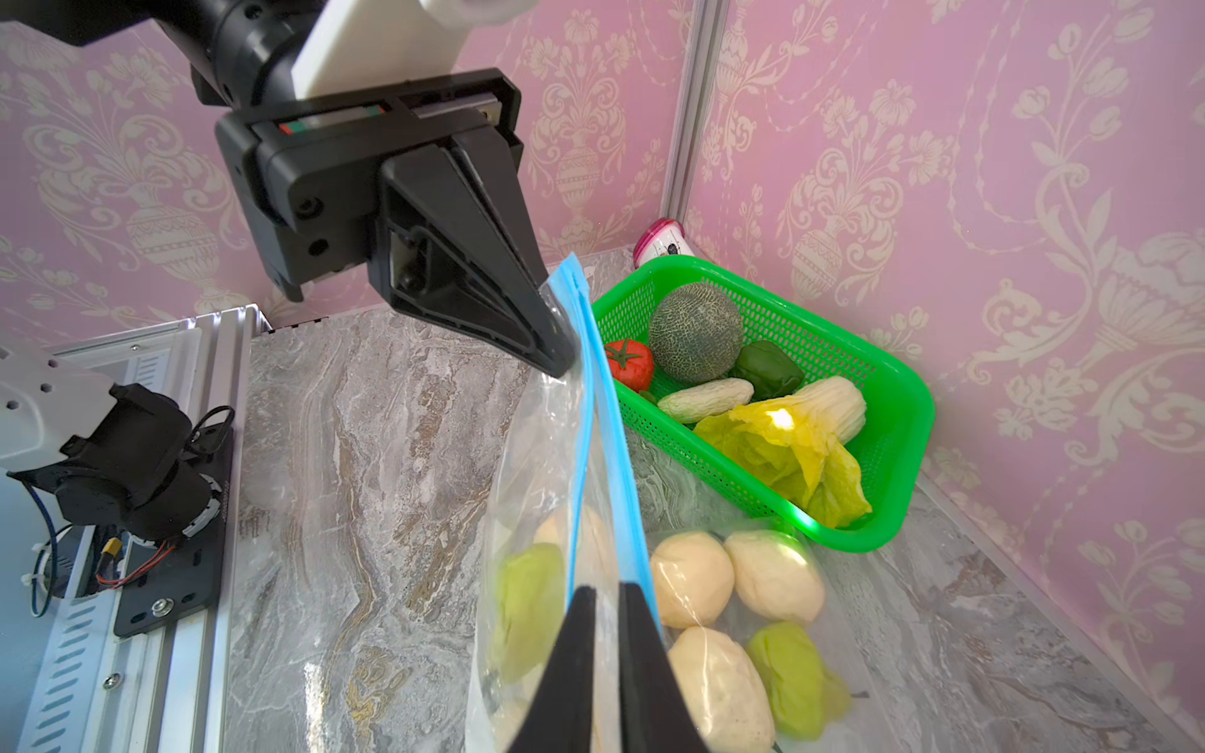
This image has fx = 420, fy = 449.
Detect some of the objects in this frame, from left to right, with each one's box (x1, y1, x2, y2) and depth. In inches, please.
- green plastic basket: [593, 255, 935, 552]; 17.8 in
- red tomato: [606, 339, 654, 392]; 20.1 in
- netted melon: [648, 282, 743, 384]; 19.4 in
- beige round bun: [650, 531, 734, 629]; 14.2 in
- beige round bun: [667, 626, 776, 753]; 12.2 in
- yellow cabbage: [694, 396, 871, 528]; 16.2 in
- beige round bun: [724, 530, 826, 625]; 14.4 in
- green bell pepper: [729, 341, 805, 402]; 20.9 in

